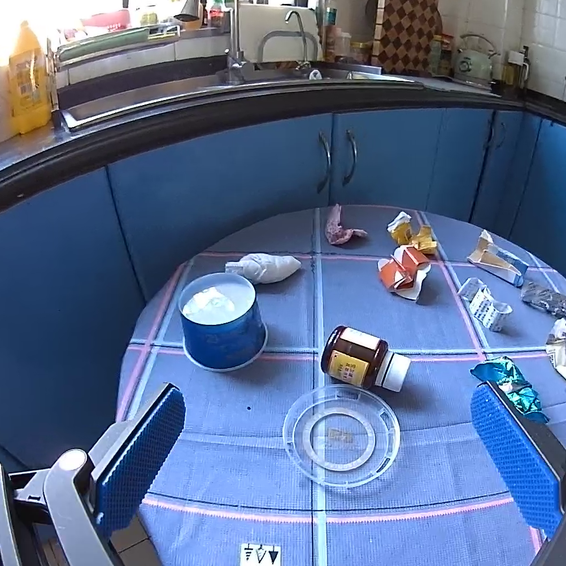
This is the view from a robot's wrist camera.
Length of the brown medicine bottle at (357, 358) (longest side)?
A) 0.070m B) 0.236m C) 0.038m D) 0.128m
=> A) 0.070m
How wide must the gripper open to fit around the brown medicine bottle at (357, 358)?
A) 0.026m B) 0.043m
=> B) 0.043m
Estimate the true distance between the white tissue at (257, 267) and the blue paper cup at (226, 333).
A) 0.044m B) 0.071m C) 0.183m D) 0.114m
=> D) 0.114m
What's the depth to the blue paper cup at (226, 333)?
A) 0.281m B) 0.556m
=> A) 0.281m
